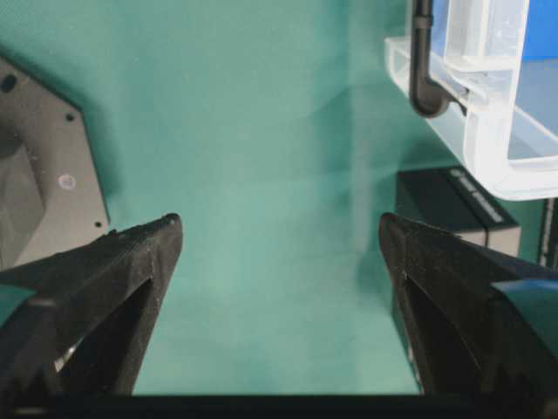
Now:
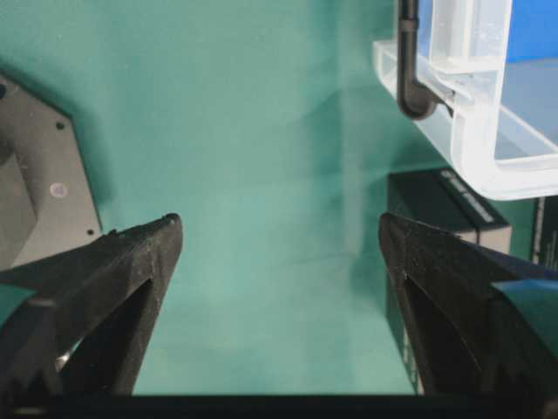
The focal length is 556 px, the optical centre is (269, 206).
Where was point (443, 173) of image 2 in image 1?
[452, 172]
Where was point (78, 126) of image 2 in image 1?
[87, 118]
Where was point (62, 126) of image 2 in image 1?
[72, 118]
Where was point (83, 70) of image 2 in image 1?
[94, 62]
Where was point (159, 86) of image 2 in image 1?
[169, 80]
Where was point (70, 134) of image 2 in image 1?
[79, 127]
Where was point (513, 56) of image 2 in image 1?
[526, 56]
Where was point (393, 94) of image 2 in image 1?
[405, 92]
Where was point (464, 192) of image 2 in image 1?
[473, 191]
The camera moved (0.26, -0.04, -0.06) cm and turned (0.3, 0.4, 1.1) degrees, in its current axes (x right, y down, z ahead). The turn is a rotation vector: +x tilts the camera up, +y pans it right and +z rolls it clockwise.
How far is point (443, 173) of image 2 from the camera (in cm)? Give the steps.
Same point in image 1: (452, 172)
Lens distortion: small
With the camera's turn undone = (452, 172) rotated by (-0.3, -0.4, -1.1) degrees = (447, 172)
Parallax in x = 447 - 443 = 4 px, too small to triangulate
Depth by eye ≈ 40.3 cm
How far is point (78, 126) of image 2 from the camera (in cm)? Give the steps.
Same point in image 1: (87, 118)
Lens distortion: small
With the camera's turn undone = (87, 118) rotated by (-0.3, -0.4, -1.1) degrees = (81, 124)
Parallax in x = 81 - 78 = 3 px, too small to triangulate
Depth by eye ≈ 35.9 cm
